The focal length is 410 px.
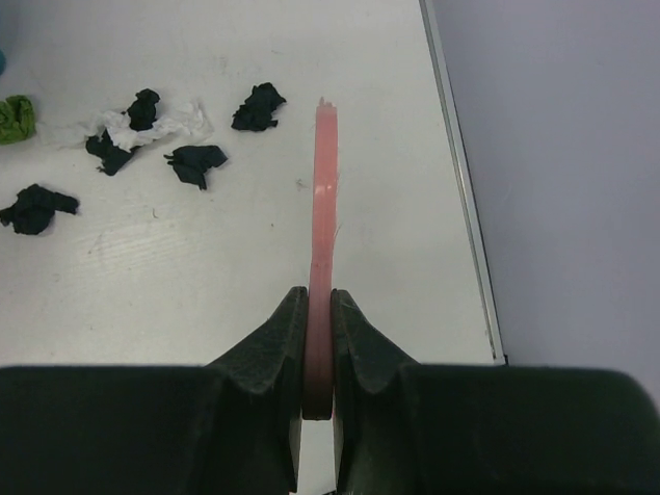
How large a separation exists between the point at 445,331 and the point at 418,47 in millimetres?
324

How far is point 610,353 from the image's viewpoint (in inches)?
15.41

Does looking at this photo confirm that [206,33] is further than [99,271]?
Yes

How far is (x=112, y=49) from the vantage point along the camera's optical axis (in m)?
0.378

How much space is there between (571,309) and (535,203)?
11.7 cm

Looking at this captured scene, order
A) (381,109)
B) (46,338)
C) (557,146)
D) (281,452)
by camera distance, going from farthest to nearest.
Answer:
(381,109) → (557,146) → (46,338) → (281,452)

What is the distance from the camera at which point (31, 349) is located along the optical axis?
1.159ft

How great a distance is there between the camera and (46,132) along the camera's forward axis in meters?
0.361

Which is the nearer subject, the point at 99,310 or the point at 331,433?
the point at 99,310

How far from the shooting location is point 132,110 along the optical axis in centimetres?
36.0

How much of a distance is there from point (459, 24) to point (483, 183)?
0.192m

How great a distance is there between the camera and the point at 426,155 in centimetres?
46.2

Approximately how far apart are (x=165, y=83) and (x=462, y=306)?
390 mm

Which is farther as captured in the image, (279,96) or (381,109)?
(381,109)

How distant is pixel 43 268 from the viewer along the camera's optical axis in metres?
0.358

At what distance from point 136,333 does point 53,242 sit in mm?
109

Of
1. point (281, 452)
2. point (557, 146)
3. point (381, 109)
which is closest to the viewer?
point (281, 452)

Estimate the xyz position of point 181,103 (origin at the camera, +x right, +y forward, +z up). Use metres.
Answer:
(-0.144, 0.392, 0.139)

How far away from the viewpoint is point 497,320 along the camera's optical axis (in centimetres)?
49.9

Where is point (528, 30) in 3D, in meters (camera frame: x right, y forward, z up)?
(0.194, 0.395, 0.211)

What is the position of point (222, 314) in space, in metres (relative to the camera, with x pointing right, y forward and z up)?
(-0.104, 0.398, -0.065)

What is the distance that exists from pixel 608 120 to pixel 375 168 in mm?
213

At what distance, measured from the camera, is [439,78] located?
0.472 metres
